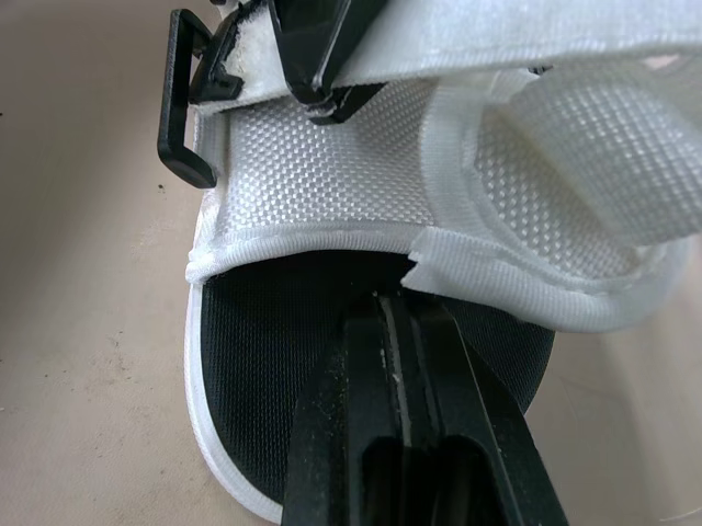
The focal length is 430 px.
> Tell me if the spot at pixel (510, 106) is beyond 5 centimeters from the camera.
yep
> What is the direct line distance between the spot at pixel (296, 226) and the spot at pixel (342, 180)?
about 1.2 centimeters
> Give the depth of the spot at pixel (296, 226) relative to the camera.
about 7.9 centimeters
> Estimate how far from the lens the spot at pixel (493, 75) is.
about 6.1 centimeters
